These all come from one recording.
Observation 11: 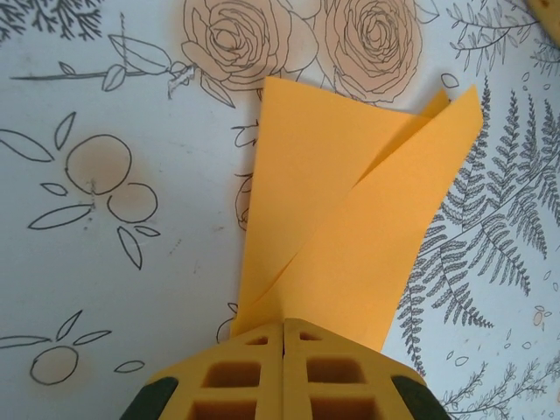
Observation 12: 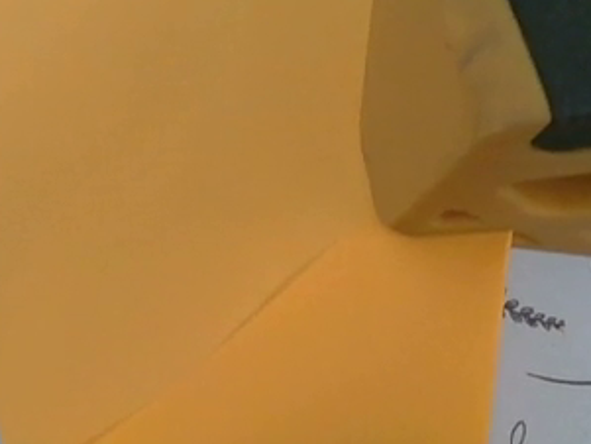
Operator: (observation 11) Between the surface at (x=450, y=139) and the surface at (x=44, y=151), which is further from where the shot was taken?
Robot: surface at (x=450, y=139)
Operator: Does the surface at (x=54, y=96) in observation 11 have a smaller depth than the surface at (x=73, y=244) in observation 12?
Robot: Yep.
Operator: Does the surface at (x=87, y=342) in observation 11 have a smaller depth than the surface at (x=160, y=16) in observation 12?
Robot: Yep.
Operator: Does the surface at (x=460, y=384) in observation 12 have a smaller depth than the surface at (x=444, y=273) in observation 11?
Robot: Yep.
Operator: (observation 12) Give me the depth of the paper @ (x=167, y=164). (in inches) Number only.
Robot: 4.6
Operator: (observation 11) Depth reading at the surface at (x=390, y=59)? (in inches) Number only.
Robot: 4.0
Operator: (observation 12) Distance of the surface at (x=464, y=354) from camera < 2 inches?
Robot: Nope.
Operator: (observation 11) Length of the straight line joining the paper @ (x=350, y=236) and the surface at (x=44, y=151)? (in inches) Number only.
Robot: 3.0
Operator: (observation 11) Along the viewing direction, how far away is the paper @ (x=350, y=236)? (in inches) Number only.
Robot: 3.8
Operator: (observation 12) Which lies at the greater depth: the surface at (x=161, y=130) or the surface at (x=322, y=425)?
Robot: surface at (x=161, y=130)
